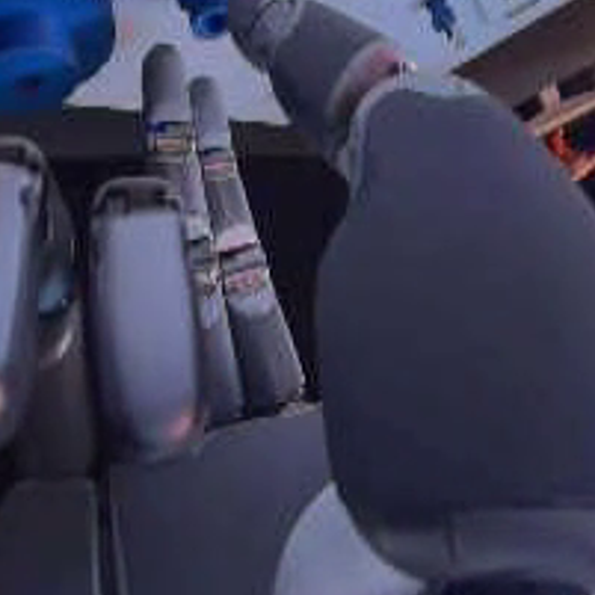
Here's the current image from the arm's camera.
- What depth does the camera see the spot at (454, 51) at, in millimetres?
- Somewhere near 258 millimetres.
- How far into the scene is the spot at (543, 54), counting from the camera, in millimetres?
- 353 millimetres from the camera.
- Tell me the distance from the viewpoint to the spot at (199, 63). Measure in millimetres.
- Its depth is about 167 millimetres.
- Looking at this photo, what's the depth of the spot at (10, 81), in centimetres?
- About 9 centimetres.
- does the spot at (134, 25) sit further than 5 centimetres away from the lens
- Yes
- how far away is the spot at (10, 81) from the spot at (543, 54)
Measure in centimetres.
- Straight line: 47 centimetres.
